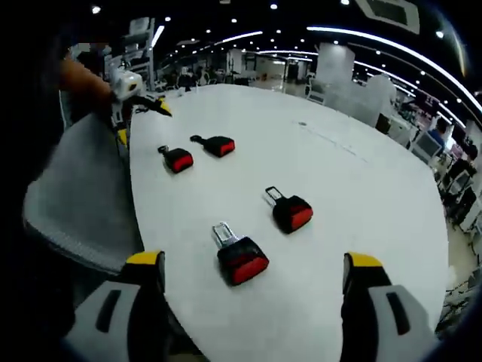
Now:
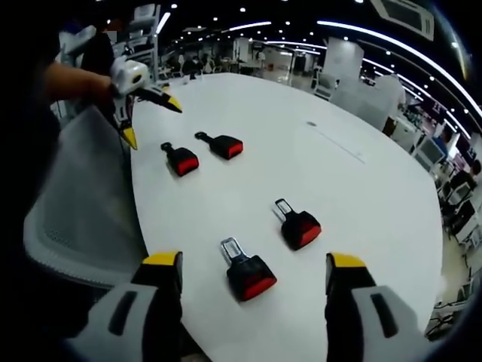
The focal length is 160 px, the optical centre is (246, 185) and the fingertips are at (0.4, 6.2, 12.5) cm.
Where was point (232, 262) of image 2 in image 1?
[222, 245]
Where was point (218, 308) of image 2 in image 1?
[207, 291]
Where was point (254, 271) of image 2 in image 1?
[245, 253]
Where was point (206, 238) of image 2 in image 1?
[198, 224]
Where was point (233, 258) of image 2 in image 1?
[223, 241]
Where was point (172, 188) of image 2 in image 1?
[168, 184]
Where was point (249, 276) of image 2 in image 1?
[240, 257]
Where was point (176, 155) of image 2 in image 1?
[172, 155]
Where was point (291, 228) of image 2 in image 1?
[282, 212]
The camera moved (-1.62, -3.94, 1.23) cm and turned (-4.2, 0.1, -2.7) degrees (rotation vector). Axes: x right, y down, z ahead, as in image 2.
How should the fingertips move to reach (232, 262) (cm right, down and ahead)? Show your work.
Same point in image 1: (222, 245)
Lens distortion: too large to triangulate
Estimated depth ≈ 18.9 cm
Right of the camera ≈ -1.8 cm
Down from the camera ≈ 10.0 cm
From the fingertips = (right, down, depth) - fingertips = (-1.8, 10.0, 18.9) - (0.4, 6.2, 12.5) = (-2.2, 3.8, 6.4) cm
If I closed now, would that point be between the fingertips? no
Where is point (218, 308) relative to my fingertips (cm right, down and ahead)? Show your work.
Same point in image 1: (207, 291)
Lens distortion: too large to triangulate
Estimated depth ≈ 15.4 cm
Right of the camera ≈ -3.5 cm
Down from the camera ≈ 15.4 cm
From the fingertips = (right, down, depth) - fingertips = (-3.5, 15.4, 15.4) - (0.4, 6.2, 12.5) = (-3.9, 9.2, 2.9) cm
If I closed now, would that point be between the fingertips? no
